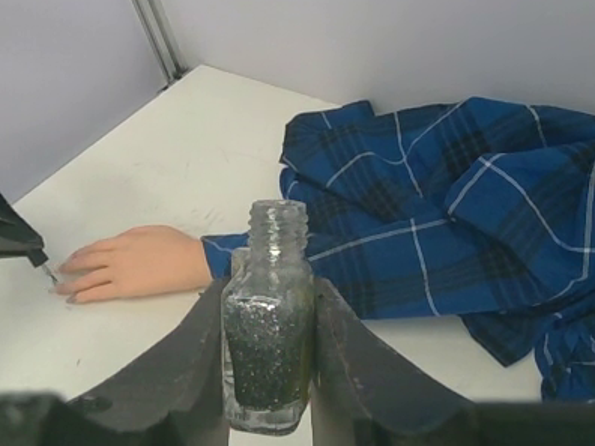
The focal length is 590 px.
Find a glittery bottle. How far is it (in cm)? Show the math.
Location: (268, 296)
Edge pixels: (268, 201), (268, 433)
Apparent size = 433 − 201 = 232 px
Real size ≈ 4.6 cm
Depth = focal length × real size / apparent size = 590 × 4.6 / 232 = 11.7 cm
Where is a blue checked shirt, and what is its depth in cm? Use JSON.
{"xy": [585, 241], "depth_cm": 40.8}
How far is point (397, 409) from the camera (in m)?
0.07
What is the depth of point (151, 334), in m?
0.55
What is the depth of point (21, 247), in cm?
52.6
